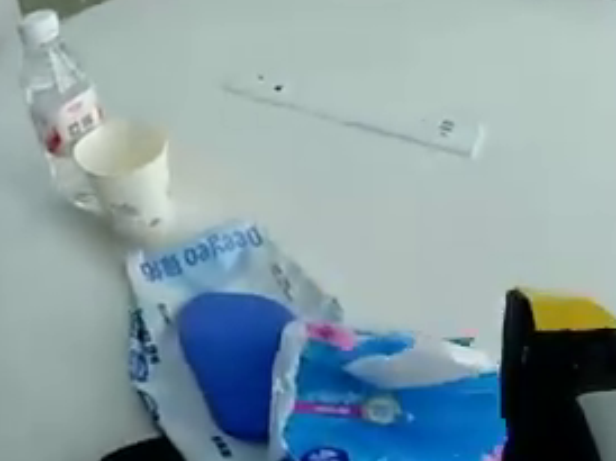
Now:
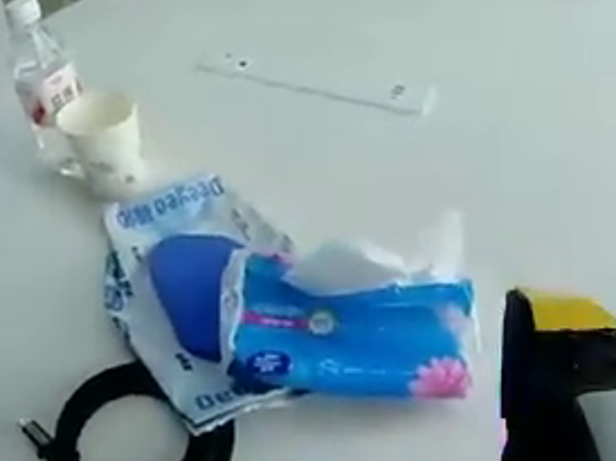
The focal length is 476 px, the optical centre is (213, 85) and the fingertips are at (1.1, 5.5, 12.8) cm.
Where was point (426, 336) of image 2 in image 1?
[489, 423]
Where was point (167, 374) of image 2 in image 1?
[202, 459]
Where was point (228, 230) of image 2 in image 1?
[268, 288]
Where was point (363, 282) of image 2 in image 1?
[432, 375]
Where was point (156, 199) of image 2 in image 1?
[186, 248]
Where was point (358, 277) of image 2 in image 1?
[428, 371]
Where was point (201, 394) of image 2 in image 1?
out of view
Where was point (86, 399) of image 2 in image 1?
out of view
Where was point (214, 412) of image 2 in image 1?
out of view
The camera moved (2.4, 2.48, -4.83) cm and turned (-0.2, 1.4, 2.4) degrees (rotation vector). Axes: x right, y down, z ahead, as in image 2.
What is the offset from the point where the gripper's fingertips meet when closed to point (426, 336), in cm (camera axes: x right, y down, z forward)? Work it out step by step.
In image 1: (489, 423)
Lens distortion: too large to triangulate
Depth ~ 20.8 cm
Right of the camera ~ 11.2 cm
Down from the camera ~ 13.3 cm
From the fingertips = (right, down, depth) - fingertips = (11.2, 13.3, 20.8) - (1.1, 5.5, 12.8) = (10.1, 7.8, 8.0) cm
Would the fingertips close on that exact spot? no
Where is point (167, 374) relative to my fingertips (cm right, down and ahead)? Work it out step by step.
In image 1: (202, 459)
Lens distortion: too large to triangulate
Depth ~ 23.6 cm
Right of the camera ~ -2.6 cm
Down from the camera ~ 16.6 cm
From the fingertips = (right, down, depth) - fingertips = (-2.6, 16.6, 23.6) - (1.1, 5.5, 12.8) = (-3.7, 11.1, 10.8) cm
Would the fingertips close on that exact spot? no
